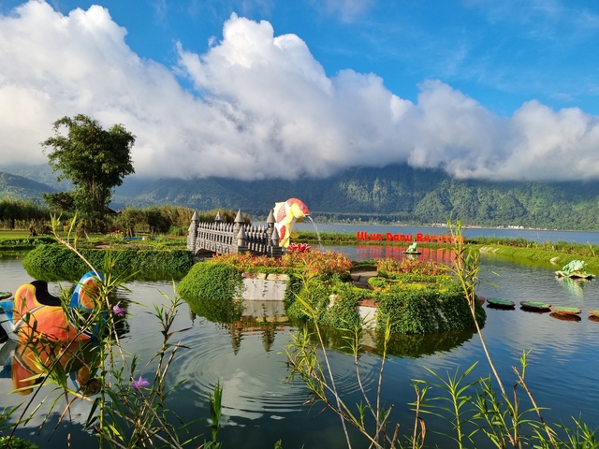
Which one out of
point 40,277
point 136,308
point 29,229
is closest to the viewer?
point 136,308

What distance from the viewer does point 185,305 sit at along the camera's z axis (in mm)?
13094

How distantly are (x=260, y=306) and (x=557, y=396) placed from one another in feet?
28.0

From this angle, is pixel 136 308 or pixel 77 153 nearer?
pixel 136 308

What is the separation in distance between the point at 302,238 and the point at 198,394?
38.1 m

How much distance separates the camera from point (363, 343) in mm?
9414

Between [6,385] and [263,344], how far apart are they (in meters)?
4.94

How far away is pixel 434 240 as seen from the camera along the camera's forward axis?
50.1 meters

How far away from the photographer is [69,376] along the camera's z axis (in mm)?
7016

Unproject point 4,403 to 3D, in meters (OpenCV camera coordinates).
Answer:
(-4.72, 2.86, 6.13)

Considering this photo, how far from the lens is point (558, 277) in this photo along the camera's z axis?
2269 centimetres

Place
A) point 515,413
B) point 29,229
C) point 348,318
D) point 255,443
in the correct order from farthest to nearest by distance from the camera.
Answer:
point 29,229
point 348,318
point 255,443
point 515,413

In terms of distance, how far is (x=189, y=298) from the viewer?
1393 centimetres

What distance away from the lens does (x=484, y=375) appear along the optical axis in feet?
25.4

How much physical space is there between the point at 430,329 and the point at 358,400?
186 inches

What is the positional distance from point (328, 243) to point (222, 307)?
31816mm

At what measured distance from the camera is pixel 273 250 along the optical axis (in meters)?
17.2

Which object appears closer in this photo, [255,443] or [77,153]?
[255,443]

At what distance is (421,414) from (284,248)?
1354cm

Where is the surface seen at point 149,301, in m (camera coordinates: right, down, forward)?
(-5.22, 2.68, 13.32)

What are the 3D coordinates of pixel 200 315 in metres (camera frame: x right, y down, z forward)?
(-3.02, 2.79, 11.73)

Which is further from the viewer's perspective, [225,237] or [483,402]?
[225,237]

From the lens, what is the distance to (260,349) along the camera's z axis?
8852 millimetres
